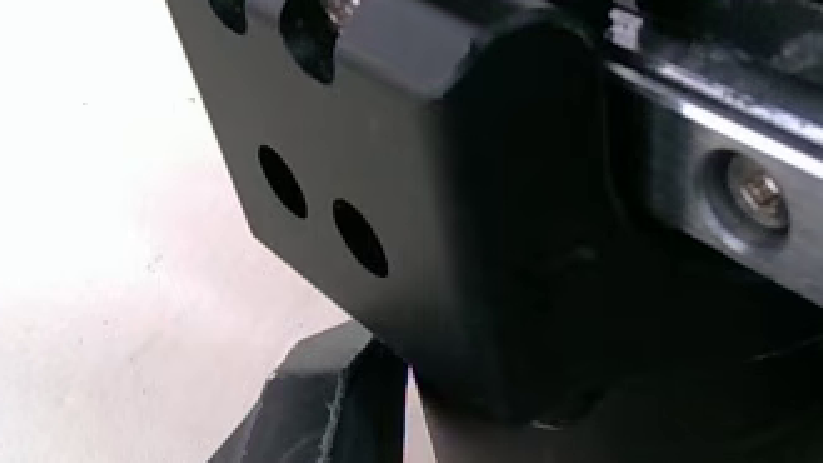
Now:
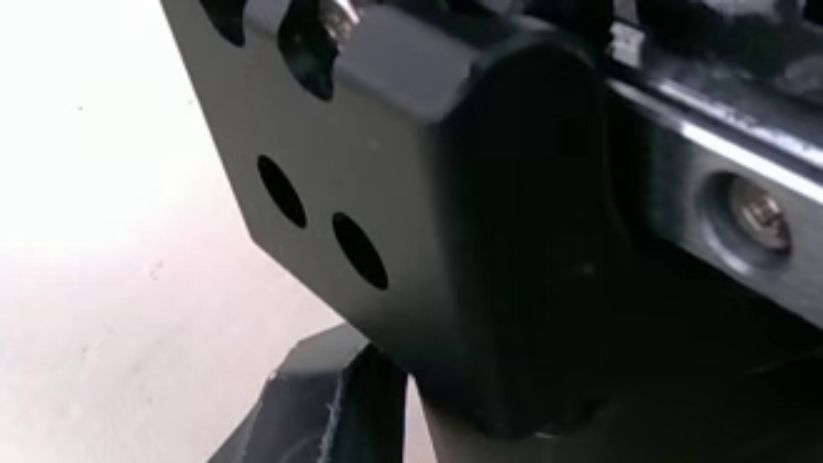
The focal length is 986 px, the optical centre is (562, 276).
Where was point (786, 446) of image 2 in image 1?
[775, 440]
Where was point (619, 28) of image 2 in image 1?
[617, 14]
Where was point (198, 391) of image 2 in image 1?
[194, 384]
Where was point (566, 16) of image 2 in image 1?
out of view
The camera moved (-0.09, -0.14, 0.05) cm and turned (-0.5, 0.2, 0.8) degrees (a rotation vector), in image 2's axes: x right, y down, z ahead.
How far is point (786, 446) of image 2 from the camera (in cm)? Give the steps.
Same point in image 1: (775, 440)
Lens distortion: small
With the camera's turn undone = (775, 440) rotated by (0.5, -0.2, -0.8) degrees = (773, 428)
Disparity in y = 428 - 446 = -18 px
Pixels from centre = 428 - 276 = 152 px
Depth = (focal length · move down - pixels from centre · move ahead) / disparity = (986 · (-0.14) - 152 · 0.05) / (-18) = (-138.04 - 7.6) / (-18) = -145.64 / (-18) = 8.1 cm
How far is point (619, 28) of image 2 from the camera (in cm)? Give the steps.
Same point in image 1: (617, 14)
Lens distortion: small
With the camera's turn undone = (617, 14) rotated by (0.5, -0.2, -0.8) degrees = (610, 4)
Disparity in y = 4 - 28 = -24 px
Pixels from centre = 4 - 276 = -272 px
Depth = (focal length · move down - pixels from centre · move ahead) / disparity = (986 · (-0.14) - (-272) · 0.05) / (-24) = (-138.04 - (-13.6)) / (-24) = -124.44 / (-24) = 5.2 cm
